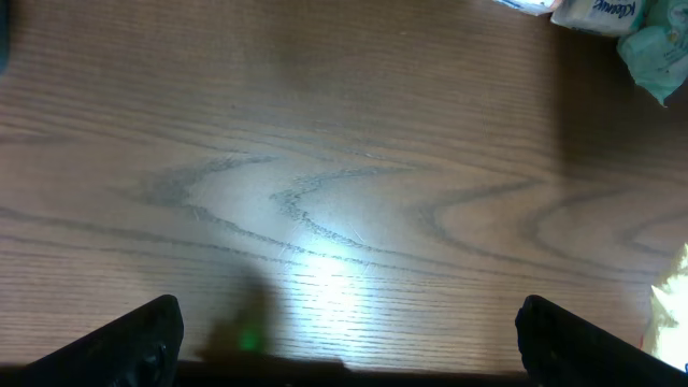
* **planar TCP move to the teal packet at (x=653, y=49):** right 21.8 centimeters, up 5.6 centimeters
* **the teal packet at (x=653, y=49) z-depth:** 24.5 centimeters
